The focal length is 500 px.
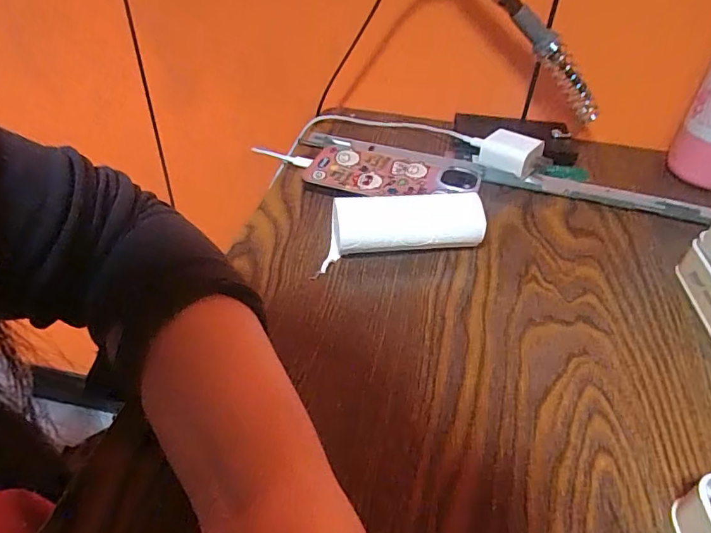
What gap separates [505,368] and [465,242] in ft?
0.337

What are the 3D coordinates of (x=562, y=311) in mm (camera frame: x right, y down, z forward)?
(134, 29, 317)

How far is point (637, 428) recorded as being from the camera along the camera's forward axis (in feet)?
0.844

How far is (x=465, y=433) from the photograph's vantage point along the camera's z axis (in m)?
0.252

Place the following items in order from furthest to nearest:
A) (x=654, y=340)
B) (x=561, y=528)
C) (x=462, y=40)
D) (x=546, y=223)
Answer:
1. (x=462, y=40)
2. (x=546, y=223)
3. (x=654, y=340)
4. (x=561, y=528)

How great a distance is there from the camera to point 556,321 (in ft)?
1.018

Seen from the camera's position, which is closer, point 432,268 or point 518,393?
point 518,393

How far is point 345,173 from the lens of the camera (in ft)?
1.374

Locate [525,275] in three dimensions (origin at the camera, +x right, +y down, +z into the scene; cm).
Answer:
(11.9, 0.6, 34.2)

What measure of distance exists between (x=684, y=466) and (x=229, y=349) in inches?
9.01

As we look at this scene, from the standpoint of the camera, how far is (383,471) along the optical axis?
0.235 meters

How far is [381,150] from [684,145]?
0.259 metres

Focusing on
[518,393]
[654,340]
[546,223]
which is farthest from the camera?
[546,223]

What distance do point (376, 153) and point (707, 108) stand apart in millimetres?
274

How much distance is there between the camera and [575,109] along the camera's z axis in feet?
1.507

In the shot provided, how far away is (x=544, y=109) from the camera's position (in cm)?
47.7

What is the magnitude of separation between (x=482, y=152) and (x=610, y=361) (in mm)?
213

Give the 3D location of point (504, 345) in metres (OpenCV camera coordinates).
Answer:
(0.089, 0.048, 0.295)

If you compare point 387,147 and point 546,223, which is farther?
point 387,147

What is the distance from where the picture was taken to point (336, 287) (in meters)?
0.334

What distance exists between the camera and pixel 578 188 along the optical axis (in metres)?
0.412

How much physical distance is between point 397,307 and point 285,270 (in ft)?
0.267
